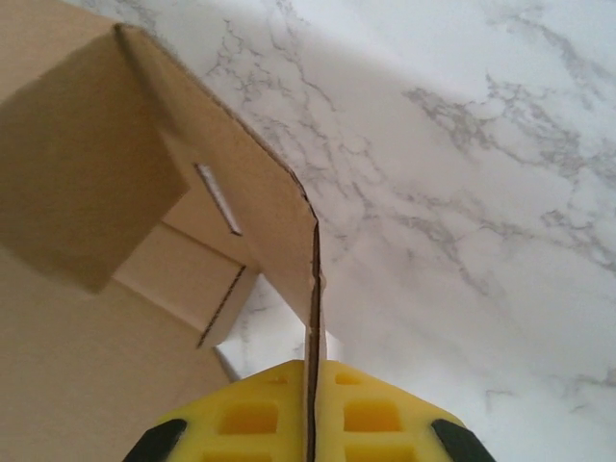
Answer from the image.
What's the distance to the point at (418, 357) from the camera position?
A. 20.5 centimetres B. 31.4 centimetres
A. 20.5 centimetres
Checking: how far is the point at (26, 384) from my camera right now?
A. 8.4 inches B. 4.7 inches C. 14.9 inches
A. 8.4 inches
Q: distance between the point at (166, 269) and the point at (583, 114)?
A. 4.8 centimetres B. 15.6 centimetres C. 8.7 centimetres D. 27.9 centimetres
D. 27.9 centimetres
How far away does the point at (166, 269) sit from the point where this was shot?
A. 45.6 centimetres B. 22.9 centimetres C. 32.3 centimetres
B. 22.9 centimetres
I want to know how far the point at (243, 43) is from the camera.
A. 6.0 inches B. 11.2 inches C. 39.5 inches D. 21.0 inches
B. 11.2 inches
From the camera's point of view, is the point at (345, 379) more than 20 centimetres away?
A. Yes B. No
B. No
